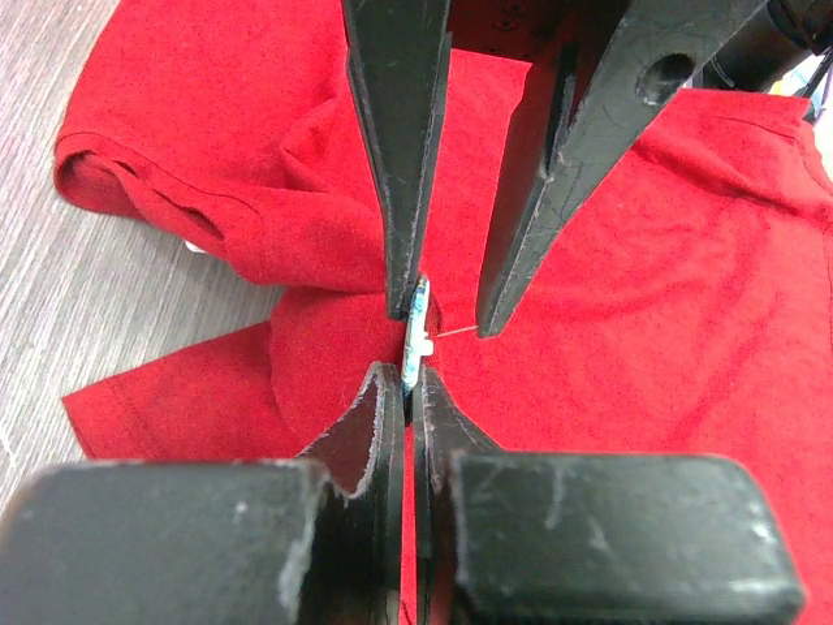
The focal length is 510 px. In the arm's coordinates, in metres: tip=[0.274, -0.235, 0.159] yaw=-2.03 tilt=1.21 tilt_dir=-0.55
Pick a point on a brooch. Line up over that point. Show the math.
Brooch: at (417, 341)
Going straight down, the gripper lands at: (406, 377)
Offset right in the picture ≈ -0.002 m
Offset up in the picture ≈ 0.004 m
Picture right, in the arm's axes = (cos(yaw), sin(yaw)) = (cos(-2.03), sin(-2.03)) = (-0.443, -0.896)
Picture up, in the arm's axes = (-sin(yaw), cos(yaw)) = (0.896, -0.443)
Move = offset right · picture right + offset up · picture up = -0.002 · (-0.443, -0.896) + 0.004 · (0.896, -0.443) = (0.004, 0.000) m
Goal = tip + move = (0.274, -0.235) + (0.004, 0.000) = (0.278, -0.235) m
Distance to move = √(0.004² + 0.000²) = 0.004 m
Lined up before moving (within 0.02 m)? 0.004 < 0.02, so yes
